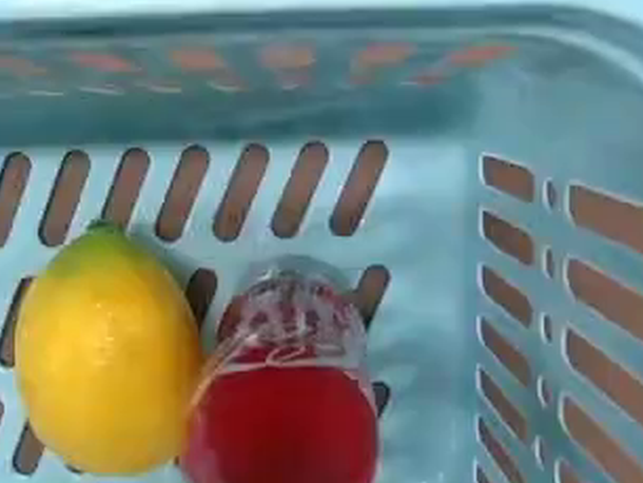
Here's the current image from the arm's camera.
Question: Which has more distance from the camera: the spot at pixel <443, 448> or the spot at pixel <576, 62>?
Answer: The spot at pixel <443, 448>

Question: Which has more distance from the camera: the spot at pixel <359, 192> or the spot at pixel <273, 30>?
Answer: The spot at pixel <359, 192>

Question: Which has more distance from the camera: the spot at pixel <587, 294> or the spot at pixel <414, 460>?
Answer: The spot at pixel <414, 460>

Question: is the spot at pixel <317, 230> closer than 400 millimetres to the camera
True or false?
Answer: True

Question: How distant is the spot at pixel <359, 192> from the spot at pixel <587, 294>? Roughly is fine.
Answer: Approx. 117 millimetres

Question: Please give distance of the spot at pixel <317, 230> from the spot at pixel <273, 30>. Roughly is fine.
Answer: Approx. 178 millimetres

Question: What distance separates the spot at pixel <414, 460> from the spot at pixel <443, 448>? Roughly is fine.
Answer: Approx. 13 millimetres

